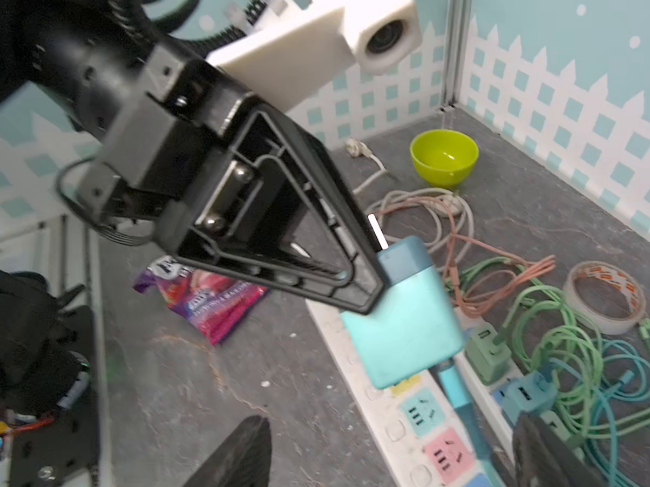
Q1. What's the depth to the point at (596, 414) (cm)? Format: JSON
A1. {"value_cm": 33.1}

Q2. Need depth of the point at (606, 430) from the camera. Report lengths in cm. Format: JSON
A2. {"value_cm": 32.4}

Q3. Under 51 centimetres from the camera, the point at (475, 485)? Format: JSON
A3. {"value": true}

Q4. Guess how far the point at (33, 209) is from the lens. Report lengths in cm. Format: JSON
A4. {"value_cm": 64.4}

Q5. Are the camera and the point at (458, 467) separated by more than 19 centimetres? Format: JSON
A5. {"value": true}

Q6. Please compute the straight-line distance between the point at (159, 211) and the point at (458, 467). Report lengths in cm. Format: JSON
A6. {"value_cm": 31.3}

